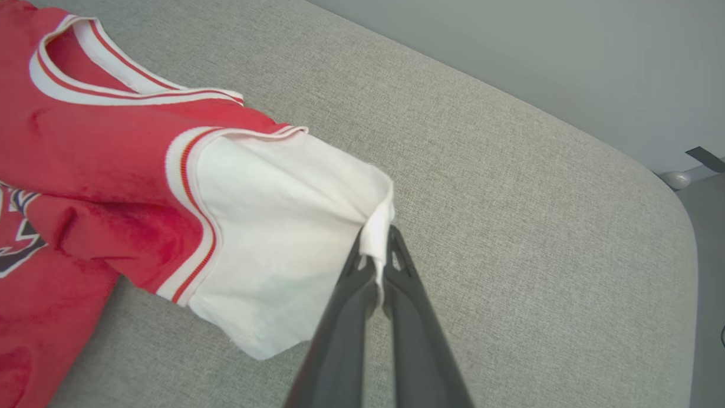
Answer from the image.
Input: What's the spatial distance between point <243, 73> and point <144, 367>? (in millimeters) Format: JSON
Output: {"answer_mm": 213}
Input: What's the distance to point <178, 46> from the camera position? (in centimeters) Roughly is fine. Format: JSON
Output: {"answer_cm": 23}
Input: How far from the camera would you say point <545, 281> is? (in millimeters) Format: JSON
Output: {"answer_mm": 221}
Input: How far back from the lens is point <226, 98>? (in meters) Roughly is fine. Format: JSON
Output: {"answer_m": 0.21}
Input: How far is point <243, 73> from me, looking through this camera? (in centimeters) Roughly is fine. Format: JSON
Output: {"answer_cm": 23}
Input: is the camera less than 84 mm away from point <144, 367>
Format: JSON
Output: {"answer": false}
